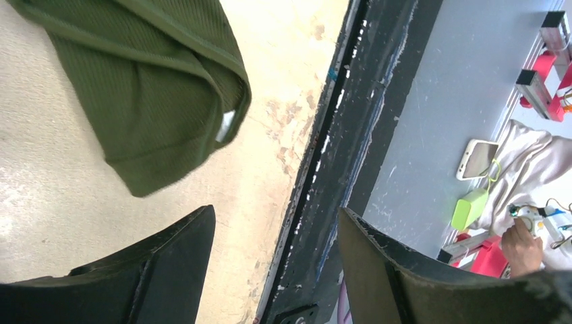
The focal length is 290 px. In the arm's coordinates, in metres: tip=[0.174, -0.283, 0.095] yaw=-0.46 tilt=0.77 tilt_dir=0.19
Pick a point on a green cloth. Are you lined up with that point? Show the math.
Green cloth: at (150, 57)
Going straight down, the gripper lands at: (205, 158)
Error right in the picture: about -0.034 m
Error up in the picture: about 0.073 m
Picture right, in the arm's axes = (cos(yaw), sin(yaw)) = (cos(-0.46), sin(-0.46)) = (0.896, -0.444)
Picture up, in the arm's axes = (-sin(yaw), cos(yaw)) = (0.444, 0.896)
Move = error right * picture right + error up * picture up = -0.034 * (0.896, -0.444) + 0.073 * (0.444, 0.896) = (0.002, 0.081) m
Target = tip + move = (0.174, -0.283) + (0.002, 0.081) = (0.176, -0.202) m
Length of the move = sqrt(0.002^2 + 0.081^2) = 0.081 m
Lined up (within 0.02 m)? 0.081 >= 0.02, so no
